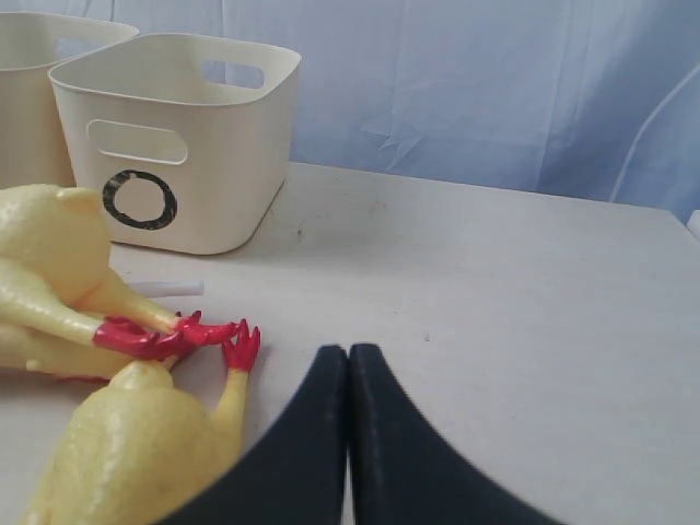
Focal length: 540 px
Q: Move the end effector until it points at the chicken @ <142, 447> — how far in each direction, sideways and vertical, in centimeters?
A: 8.6 to the left, then 9.1 down
Q: Report the distance the chicken @ <142, 447> lies ahead of the fingertips along the gripper's heading. I need it in centimeters. Number only.
A: 8.5
